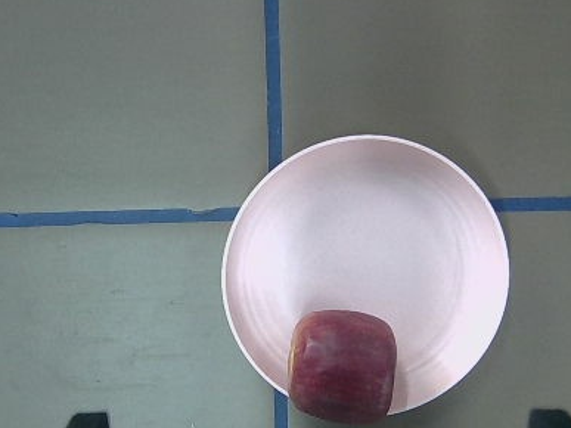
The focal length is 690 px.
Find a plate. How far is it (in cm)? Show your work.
Position in the image: (368, 223)
Edge pixels: (225, 243), (507, 297)
Apparent span = √((507 - 225)² + (297 - 243)²) = 287 px
Actual span ≈ 19.6 cm
Distance = focal length × actual span / apparent span = 690 × 19.6 / 287 = 47.1 cm
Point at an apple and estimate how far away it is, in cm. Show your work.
Position in the image: (341, 359)
Edge pixels: (334, 421), (348, 310)
Apparent span = √((348 - 334)² + (421 - 310)²) = 112 px
Actual span ≈ 7.3 cm
Distance = focal length × actual span / apparent span = 690 × 7.3 / 112 = 45.0 cm
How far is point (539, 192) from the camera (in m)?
0.485
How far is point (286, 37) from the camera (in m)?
0.469
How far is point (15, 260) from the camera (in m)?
0.498
